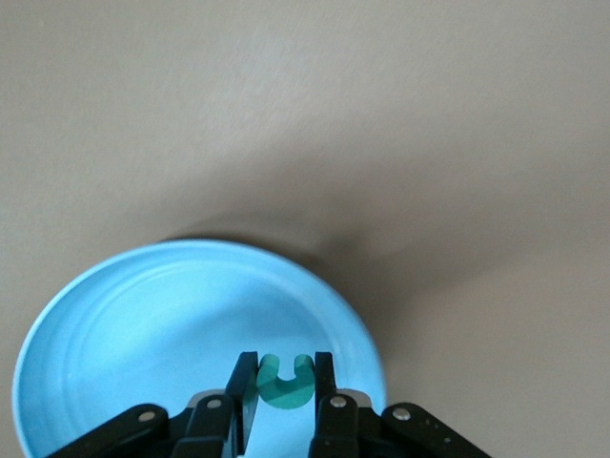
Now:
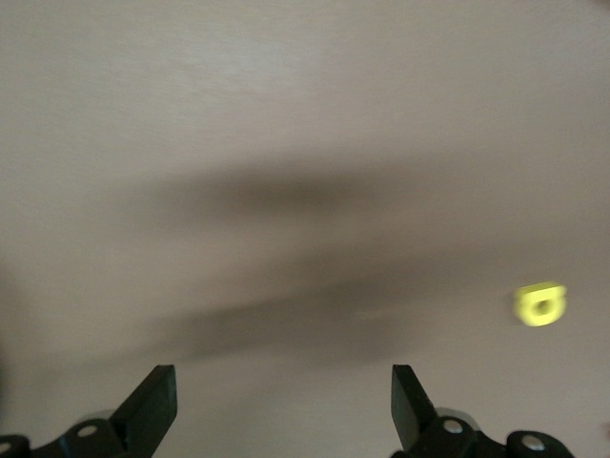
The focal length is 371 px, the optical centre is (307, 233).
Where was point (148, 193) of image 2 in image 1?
[504, 169]
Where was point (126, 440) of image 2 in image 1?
on the gripper
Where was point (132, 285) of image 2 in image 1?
[490, 259]
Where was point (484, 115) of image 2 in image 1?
out of view
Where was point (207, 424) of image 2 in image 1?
[557, 381]
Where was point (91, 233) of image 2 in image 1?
[456, 217]
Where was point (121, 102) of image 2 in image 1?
[480, 90]
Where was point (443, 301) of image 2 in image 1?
out of view
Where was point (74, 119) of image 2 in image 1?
[441, 116]
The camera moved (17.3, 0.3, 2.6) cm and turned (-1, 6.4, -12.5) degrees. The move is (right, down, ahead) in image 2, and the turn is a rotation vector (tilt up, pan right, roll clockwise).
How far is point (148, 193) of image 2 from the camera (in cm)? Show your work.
Same point in image 1: (504, 169)
Lens distortion: small
Corrected for the turn = (504, 169) rotated by (1, -6.4, 12.5) degrees = (463, 204)
Parallax in x = 463 − 148 = 315 px
Pixels from centre = 463 − 307 = 156 px
Depth = (focal length × move right − pixels from centre × move ahead) ÷ parallax = (371 × 17.3 − 156 × 2.6) ÷ 315 = (6418.3 − 405.6) ÷ 315 = 6012.7 ÷ 315 = 19.1 cm
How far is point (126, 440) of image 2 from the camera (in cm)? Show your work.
Same point in image 1: it moves with the camera, so can't triangulate
Estimated depth ≈ 11.1 cm
